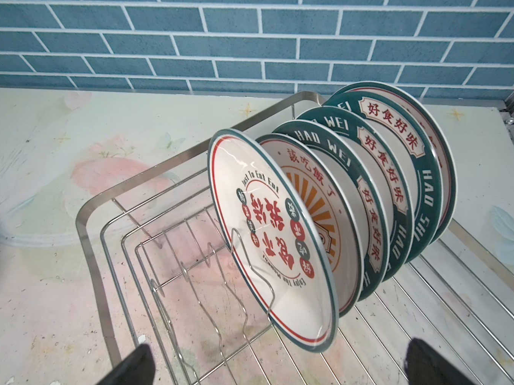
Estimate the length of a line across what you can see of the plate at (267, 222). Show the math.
Actual span ~ 18.1 cm
Edges: (219, 131), (327, 347)
Span in pixels = sqrt((327 - 219)**2 + (347 - 131)**2) = 241 px
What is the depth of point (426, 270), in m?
0.340
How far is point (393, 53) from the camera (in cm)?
43.7
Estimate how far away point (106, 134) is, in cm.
45.3
